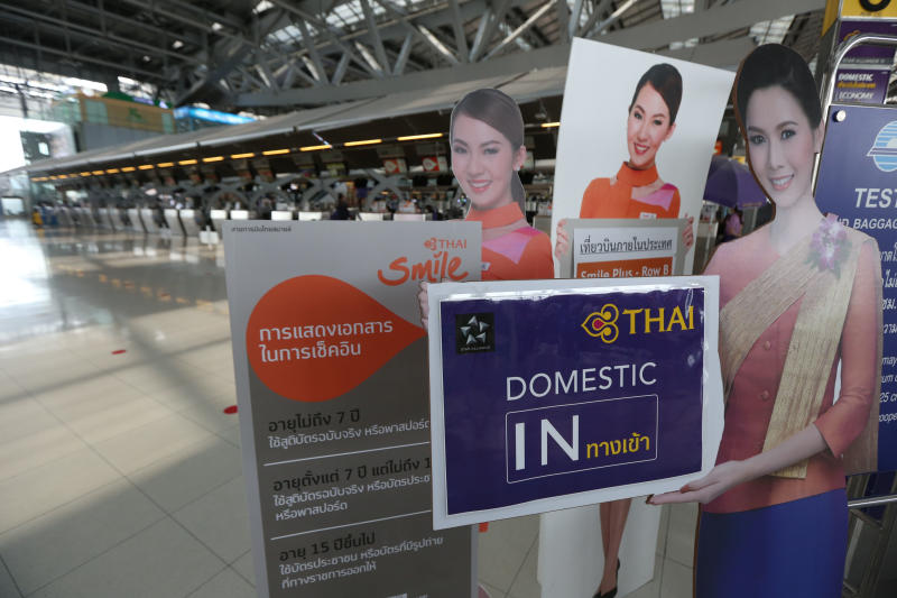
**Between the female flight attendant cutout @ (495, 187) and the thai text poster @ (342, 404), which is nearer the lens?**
the thai text poster

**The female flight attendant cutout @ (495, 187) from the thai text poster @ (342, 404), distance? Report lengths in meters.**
0.707 m

